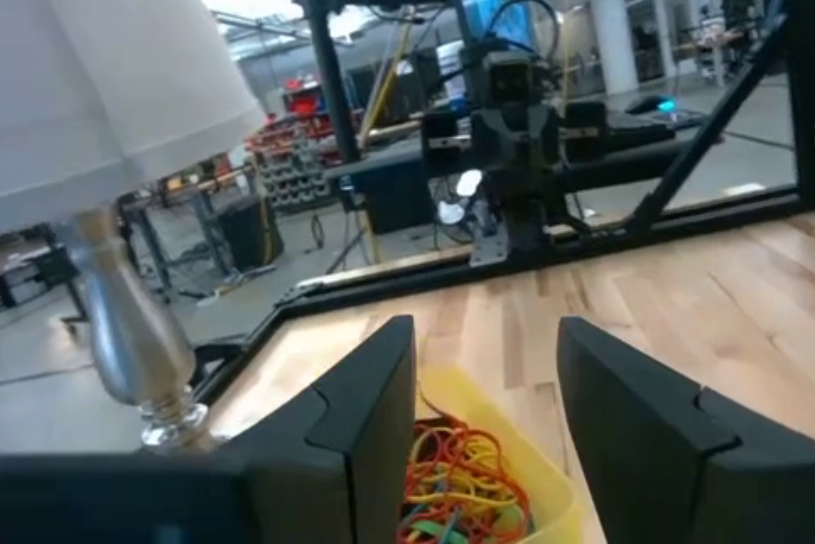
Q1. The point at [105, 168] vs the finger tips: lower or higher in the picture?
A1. Higher

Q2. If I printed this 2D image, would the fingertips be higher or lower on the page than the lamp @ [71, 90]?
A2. Lower

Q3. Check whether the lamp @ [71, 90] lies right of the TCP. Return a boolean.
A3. False

